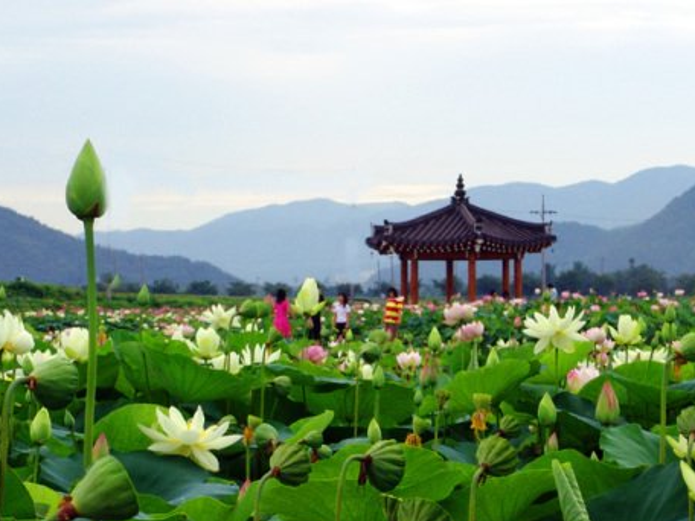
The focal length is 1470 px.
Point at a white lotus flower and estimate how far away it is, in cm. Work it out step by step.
Location: (189, 437)
Endpoints: (137, 424), (232, 444)
Apparent span = √((232 - 137)² + (444 - 424)²) = 97 px
Real span ≈ 20.0 cm
Depth = focal length × real span / apparent span = 1470 × 20.0 / 97 = 303.1 cm
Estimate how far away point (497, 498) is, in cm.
281.3
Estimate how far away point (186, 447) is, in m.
3.064
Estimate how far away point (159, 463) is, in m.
3.102
